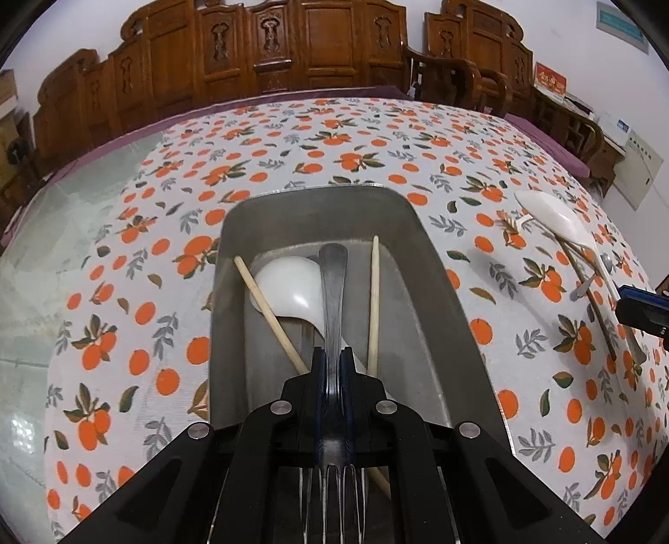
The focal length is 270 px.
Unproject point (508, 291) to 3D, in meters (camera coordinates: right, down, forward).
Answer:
(0.148, 0.014, 0.192)

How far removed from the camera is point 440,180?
0.951ft

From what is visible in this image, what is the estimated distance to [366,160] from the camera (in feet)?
1.02

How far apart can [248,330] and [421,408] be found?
120mm

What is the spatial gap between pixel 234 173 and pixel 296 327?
224mm

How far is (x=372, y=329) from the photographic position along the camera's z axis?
0.534 feet

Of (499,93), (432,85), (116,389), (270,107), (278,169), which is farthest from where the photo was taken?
(432,85)

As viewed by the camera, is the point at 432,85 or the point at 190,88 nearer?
the point at 432,85

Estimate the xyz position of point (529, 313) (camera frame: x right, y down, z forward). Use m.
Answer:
(0.163, 0.032, 0.178)

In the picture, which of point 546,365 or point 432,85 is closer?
point 546,365

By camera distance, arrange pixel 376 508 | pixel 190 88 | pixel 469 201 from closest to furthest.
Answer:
pixel 376 508 < pixel 469 201 < pixel 190 88

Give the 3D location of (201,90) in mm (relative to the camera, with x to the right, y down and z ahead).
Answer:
(-574, -804, 861)

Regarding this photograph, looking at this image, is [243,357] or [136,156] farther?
[136,156]

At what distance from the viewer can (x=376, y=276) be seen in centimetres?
18.7

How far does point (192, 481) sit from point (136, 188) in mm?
397

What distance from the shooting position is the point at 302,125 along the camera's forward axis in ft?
1.27

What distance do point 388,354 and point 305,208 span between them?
11.5 cm

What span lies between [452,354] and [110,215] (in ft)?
1.34

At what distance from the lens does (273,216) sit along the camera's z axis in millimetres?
186

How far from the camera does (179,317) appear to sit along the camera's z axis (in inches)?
6.84

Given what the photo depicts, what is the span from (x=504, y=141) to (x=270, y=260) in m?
0.53

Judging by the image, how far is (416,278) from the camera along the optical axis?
17.3 cm

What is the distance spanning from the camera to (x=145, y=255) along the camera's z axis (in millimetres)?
213
